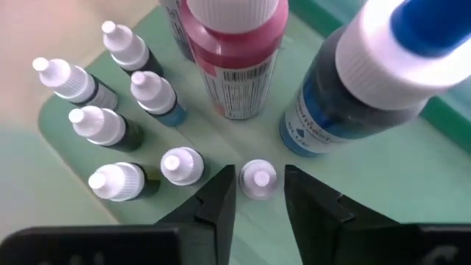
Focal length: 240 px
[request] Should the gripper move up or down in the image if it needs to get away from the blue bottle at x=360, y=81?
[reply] down
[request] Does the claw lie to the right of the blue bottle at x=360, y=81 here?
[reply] nope
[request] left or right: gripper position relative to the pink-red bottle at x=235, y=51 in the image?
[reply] right
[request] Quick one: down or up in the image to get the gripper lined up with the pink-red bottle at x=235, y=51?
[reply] up
